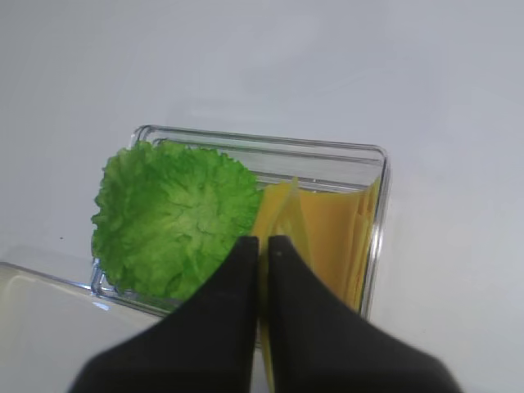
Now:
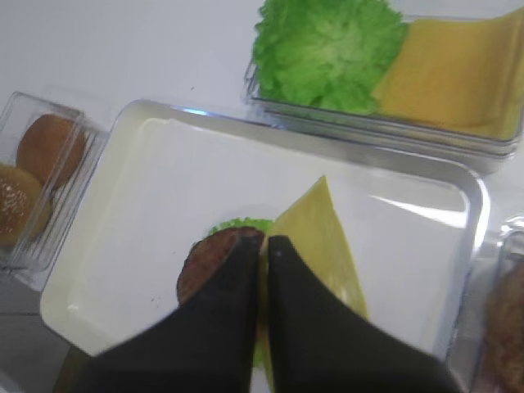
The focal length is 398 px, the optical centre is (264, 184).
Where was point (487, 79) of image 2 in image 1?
[334, 270]
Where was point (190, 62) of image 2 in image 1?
[58, 207]
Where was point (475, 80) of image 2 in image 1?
[323, 268]
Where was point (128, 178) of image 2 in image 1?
out of view
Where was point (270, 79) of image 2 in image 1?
[118, 267]
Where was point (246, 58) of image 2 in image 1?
hidden
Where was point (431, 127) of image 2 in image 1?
hidden
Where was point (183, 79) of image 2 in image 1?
[52, 227]
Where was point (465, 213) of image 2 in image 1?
out of view
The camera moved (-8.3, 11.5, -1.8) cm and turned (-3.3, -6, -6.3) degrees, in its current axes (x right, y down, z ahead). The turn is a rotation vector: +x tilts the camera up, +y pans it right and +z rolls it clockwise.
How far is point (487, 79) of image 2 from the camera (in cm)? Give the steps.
In image 1: (334, 270)
Lens distortion: small
Corrected for the turn = (334, 270) rotated by (3.3, 6, 6.3) degrees = (368, 258)
Parallax in y = 258 - 79 = 179 px
Pixels from centre = 258 - 184 = 74 px
Depth = (focal length · move down - pixels from centre · move ahead) / parallax = (398 · 11.5 - 74 · (-1.8)) / 179 = (4577 - (-133.2)) / 179 = 4710.2 / 179 = 26.3 cm
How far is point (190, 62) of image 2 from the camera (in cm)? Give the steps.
In image 1: (58, 207)
Lens distortion: small
Corrected for the turn = (58, 207) rotated by (3.3, 6, 6.3) degrees = (108, 164)
Parallax in y = 164 - 62 = 102 px
Pixels from centre = 164 - 184 = -20 px
Depth = (focal length · move down - pixels from centre · move ahead) / parallax = (398 · 11.5 - (-20) · (-1.8)) / 102 = (4577 - 36) / 102 = 4541 / 102 = 44.5 cm
